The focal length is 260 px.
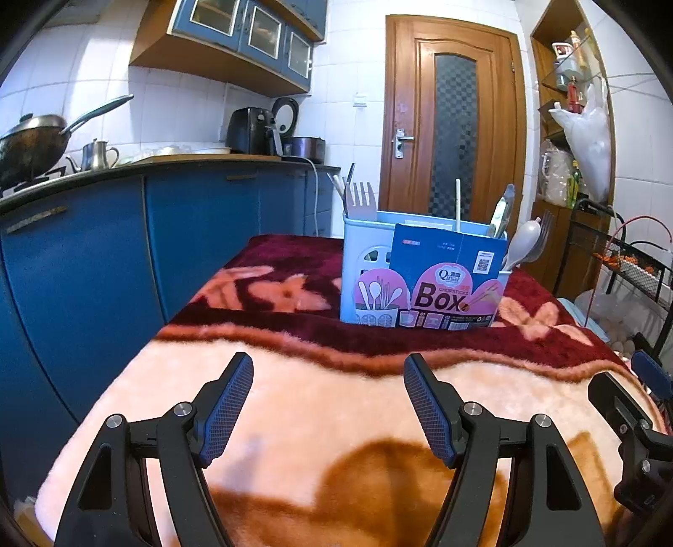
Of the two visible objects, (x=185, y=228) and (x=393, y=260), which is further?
(x=185, y=228)

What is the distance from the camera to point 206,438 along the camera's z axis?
0.204ft

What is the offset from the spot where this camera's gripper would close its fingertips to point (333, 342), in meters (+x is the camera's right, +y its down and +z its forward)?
(0.002, 0.014, 0.098)

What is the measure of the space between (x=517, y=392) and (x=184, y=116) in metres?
1.450

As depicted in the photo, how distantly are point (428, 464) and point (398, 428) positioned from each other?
33 mm

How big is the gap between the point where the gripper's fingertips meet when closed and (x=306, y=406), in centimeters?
5.9

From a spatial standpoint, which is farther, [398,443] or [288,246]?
[288,246]

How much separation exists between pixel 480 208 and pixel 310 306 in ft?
4.589

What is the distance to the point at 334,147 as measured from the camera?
4.763 ft

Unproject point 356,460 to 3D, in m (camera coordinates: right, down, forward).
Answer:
(0.015, 0.100, 0.126)

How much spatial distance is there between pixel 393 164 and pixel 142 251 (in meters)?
1.332

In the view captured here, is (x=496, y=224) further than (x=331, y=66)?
No

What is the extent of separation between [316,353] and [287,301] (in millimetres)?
115

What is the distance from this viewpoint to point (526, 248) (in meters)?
0.217

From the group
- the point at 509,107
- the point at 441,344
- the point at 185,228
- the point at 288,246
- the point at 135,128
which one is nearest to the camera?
the point at 441,344

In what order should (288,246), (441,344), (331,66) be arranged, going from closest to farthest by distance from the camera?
(441,344) → (288,246) → (331,66)

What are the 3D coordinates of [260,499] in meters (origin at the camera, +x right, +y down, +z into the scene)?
(-0.036, 0.110, 0.098)

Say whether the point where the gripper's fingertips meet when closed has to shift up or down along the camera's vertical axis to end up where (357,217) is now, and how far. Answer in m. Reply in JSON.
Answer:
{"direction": "up", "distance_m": 0.097}

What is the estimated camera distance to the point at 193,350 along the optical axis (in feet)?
0.666

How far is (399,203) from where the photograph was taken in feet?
4.690

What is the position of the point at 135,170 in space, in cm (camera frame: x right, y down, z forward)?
(-43.2, -26.0, 40.8)

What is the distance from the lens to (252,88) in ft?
3.908

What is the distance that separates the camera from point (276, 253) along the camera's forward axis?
446 mm

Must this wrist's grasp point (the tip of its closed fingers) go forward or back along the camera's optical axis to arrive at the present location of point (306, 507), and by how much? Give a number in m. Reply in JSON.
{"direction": "back", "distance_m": 0.034}

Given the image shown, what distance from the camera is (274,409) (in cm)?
15.9

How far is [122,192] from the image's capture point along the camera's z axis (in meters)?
0.403

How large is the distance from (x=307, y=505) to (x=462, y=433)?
0.091 m
